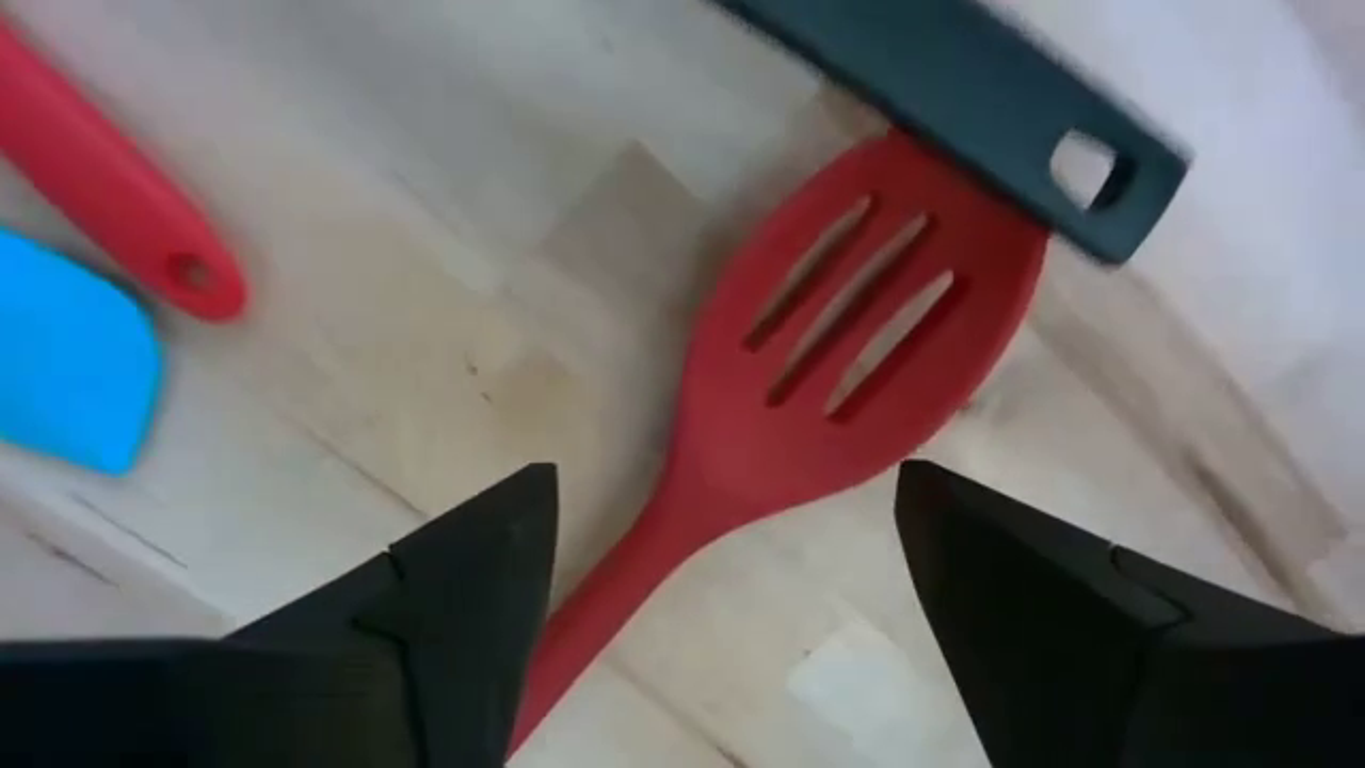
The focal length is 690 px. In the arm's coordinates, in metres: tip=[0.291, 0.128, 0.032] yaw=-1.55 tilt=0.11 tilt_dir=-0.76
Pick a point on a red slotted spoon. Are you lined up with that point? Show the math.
Red slotted spoon: pixel (822, 374)
Spot straight below the gripper: (716, 422)
Offset right in the picture ≈ 0.023 m
Offset up in the picture ≈ 0.010 m
Picture right, in the arm's axes = (cos(yaw), sin(yaw)) = (cos(-1.55), sin(-1.55)) = (0.021, -1.000)
Picture up, in the arm's axes = (-sin(yaw), cos(yaw)) = (1.000, 0.021)
Move = offset right · picture right + offset up · picture up = 0.023 · (0.021, -1.000) + 0.010 · (1.000, 0.021) = (0.010, -0.023) m
New position = tip + move = (0.291, 0.128) + (0.010, -0.023) = (0.301, 0.105) m
Distance to move = √(0.010² + (-0.023)²) = 0.025 m
Lined up (within 0.02 m)? 0.025 ≥ 0.02, so no
